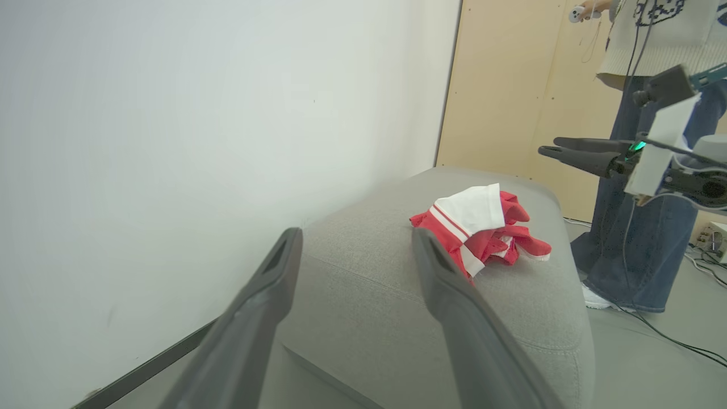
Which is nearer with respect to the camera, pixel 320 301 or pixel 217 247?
pixel 320 301

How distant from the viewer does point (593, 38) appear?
137.8 centimetres

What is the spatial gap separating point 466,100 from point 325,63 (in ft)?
3.92

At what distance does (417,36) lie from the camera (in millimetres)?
1327

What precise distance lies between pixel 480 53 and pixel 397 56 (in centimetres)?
73.2

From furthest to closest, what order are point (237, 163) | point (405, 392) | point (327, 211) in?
point (327, 211) > point (237, 163) > point (405, 392)

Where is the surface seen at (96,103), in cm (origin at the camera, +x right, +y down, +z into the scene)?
(-42.4, -14.9, 42.2)

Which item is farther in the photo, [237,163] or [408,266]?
[237,163]

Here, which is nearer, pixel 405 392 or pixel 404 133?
pixel 405 392

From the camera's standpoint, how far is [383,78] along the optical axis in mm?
1142

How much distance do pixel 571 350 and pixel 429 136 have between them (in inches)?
62.02

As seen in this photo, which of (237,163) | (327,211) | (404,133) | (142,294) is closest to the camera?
(142,294)

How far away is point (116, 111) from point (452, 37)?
1851 millimetres

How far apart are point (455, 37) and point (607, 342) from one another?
5.751 ft

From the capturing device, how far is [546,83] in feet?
5.01

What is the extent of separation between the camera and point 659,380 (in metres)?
0.63

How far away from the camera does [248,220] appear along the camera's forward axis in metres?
0.73

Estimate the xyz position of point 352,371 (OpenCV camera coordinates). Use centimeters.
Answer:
(-1.7, 29.6, 46.5)

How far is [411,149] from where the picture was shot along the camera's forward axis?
1.60 m

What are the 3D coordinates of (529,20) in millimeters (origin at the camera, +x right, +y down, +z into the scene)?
(909, -964, 1474)

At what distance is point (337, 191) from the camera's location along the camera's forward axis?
3.445 feet

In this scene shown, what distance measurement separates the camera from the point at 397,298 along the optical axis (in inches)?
16.75

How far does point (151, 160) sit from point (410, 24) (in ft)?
3.97
